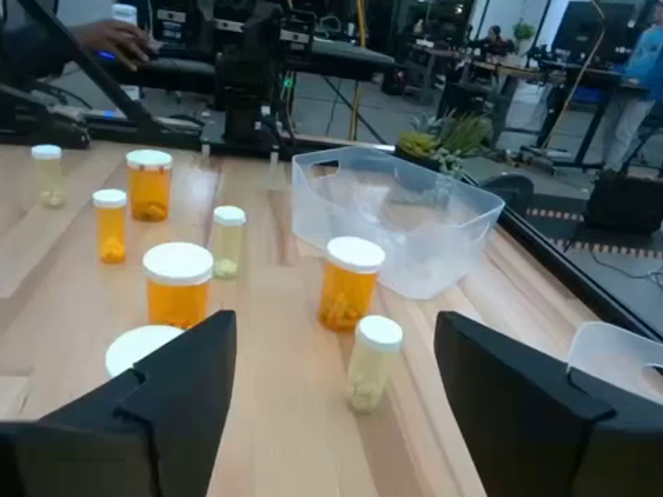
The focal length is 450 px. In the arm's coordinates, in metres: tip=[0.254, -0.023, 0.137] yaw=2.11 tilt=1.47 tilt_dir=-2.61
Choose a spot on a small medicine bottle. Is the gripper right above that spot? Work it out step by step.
Small medicine bottle: at (355, 256)
Where the gripper would land: below the image
Gap right in the image ≈ 0.044 m
Gap up in the image ≈ 0.217 m
Image right, in the arm's axes = (cos(yaw), sin(yaw)) = (cos(2.11), sin(2.11)) = (-0.513, 0.858)
Image up, in the arm's axes = (-sin(yaw), cos(yaw)) = (-0.858, -0.513)
Move = gap right * image right + gap up * image up = 0.044 * (-0.513, 0.858) + 0.217 * (-0.858, -0.513) = (-0.209, -0.074) m
Goal = tip + move = (0.254, -0.023) + (-0.209, -0.074) = (0.045, -0.097) m
Length of the move = sqrt((-0.209)^2 + (-0.074)^2) = 0.222 m
Lined up (within 0.02 m)? 0.222 >= 0.02, so no
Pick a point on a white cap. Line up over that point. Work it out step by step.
White cap: at (178, 261)
Where the gripper would land: below the image
Gap right in the image ≈ -0.081 m
Gap up in the image ≈ 0.176 m
Image right, in the arm's axes = (cos(yaw), sin(yaw)) = (cos(2.11), sin(2.11)) = (-0.513, 0.858)
Image up, in the arm's axes = (-sin(yaw), cos(yaw)) = (-0.858, -0.513)
Move = gap right * image right + gap up * image up = -0.081 * (-0.513, 0.858) + 0.176 * (-0.858, -0.513) = (-0.109, -0.160) m
Goal = tip + move = (0.254, -0.023) + (-0.109, -0.160) = (0.145, -0.183) m
Length of the move = sqrt((-0.109)^2 + (-0.160)^2) = 0.194 m
Lined up to begin with (within 0.02 m)? 0.194 >= 0.02, so no
